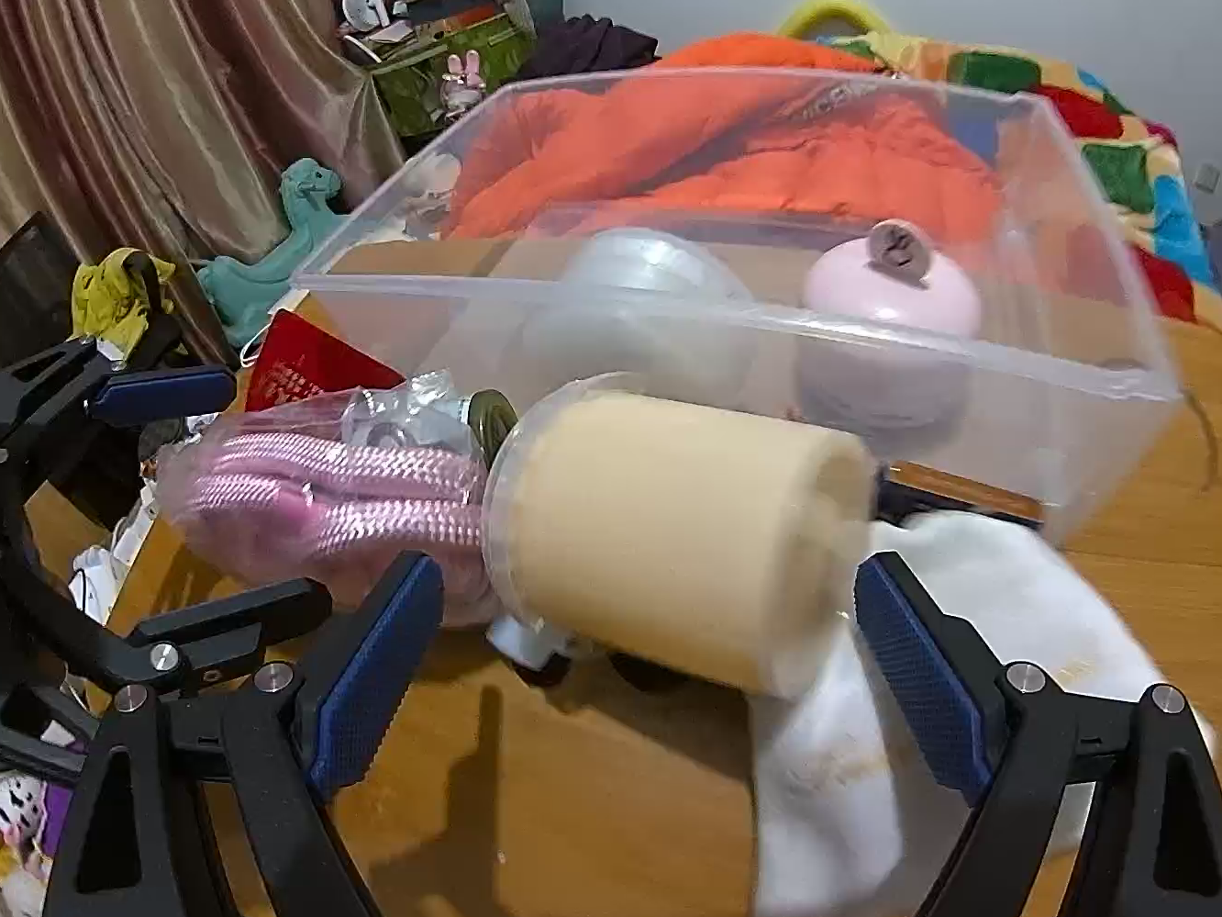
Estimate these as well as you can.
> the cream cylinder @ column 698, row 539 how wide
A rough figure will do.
5 centimeters
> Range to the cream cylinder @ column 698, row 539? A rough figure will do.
9 centimeters
